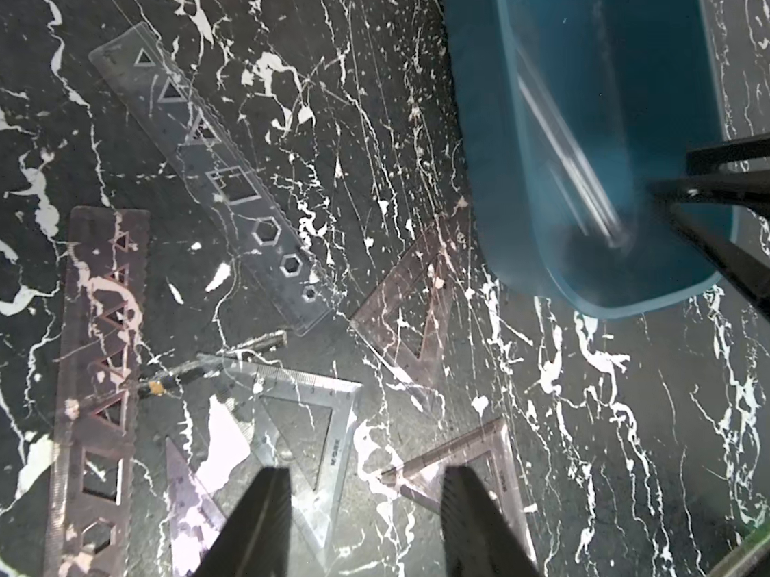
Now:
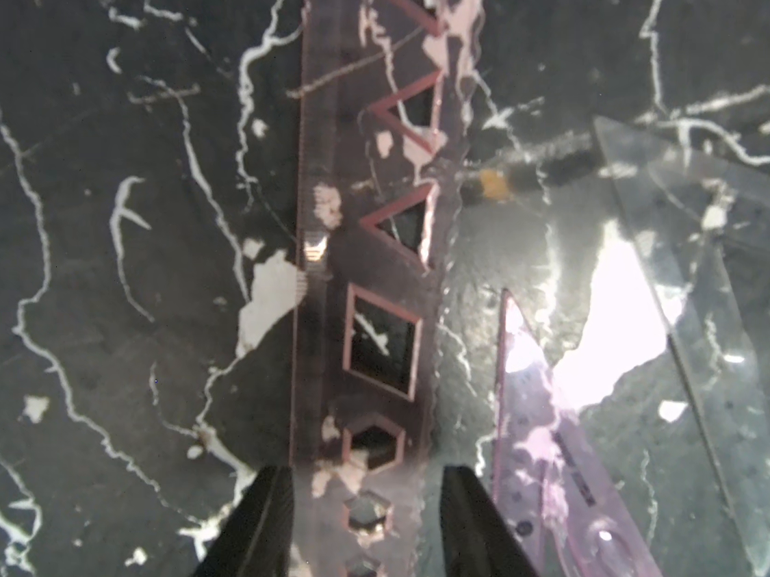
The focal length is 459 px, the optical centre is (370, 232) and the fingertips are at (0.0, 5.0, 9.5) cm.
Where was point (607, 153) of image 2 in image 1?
[205, 368]
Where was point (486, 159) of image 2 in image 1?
[151, 377]
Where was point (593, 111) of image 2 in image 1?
[197, 352]
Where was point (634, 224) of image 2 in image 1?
[223, 396]
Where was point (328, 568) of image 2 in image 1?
out of view
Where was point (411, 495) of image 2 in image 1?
[121, 566]
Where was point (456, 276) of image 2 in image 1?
[140, 433]
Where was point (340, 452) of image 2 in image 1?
[77, 546]
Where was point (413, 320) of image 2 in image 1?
[118, 459]
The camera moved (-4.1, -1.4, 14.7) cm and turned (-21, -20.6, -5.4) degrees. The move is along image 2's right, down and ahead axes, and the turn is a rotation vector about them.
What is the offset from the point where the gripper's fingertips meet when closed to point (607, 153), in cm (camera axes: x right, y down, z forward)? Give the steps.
In image 1: (205, 368)
Lens distortion: small
Corrected for the turn = (205, 368) rotated by (21, 20.6, 5.4) degrees = (377, 185)
Disparity in x = 377 - 607 = -230 px
Pixels from centre = 377 - 370 = 7 px
Depth = (focal length * move right - pixels from centre * move ahead) / disparity = (459 * (-4.1) - 7 * 14.7) / (-230) = (-1881.9 - 102.9) / (-230) = -1984.8 / (-230) = 8.6 cm
Right of the camera = (x - centre x) * depth / focal length = (607 - 370) * 8.6 / 459 = 4.4 cm
Down from the camera = (y - centre y) * depth / focal length = (153 - 232) * 8.6 / 459 = -1.5 cm
Offset = (right, down, depth) - fingertips = (4.4, -1.5, 8.6) - (0.0, 5.0, 9.5) = (4.4, -6.5, -0.9) cm
Between the fingers? no
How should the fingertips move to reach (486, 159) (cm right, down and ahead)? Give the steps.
In image 1: (151, 377)
Lens distortion: small
Corrected for the turn = (151, 377) rotated by (21, 20.6, 5.4) degrees = (333, 186)
Disparity in x = 333 - 486 = -153 px
Pixels from centre = 333 - 370 = -37 px
Depth = (focal length * move right - pixels from centre * move ahead) / disparity = (459 * (-4.1) - (-37) * 14.7) / (-153) = (-1881.9 - (-543.9)) / (-153) = -1338 / (-153) = 8.7 cm
Right of the camera = (x - centre x) * depth / focal length = (486 - 370) * 8.7 / 459 = 2.2 cm
Down from the camera = (y - centre y) * depth / focal length = (159 - 232) * 8.7 / 459 = -1.4 cm
Offset = (right, down, depth) - fingertips = (2.2, -1.4, 8.7) - (0.0, 5.0, 9.5) = (2.2, -6.4, -0.8) cm
Between the fingers? no
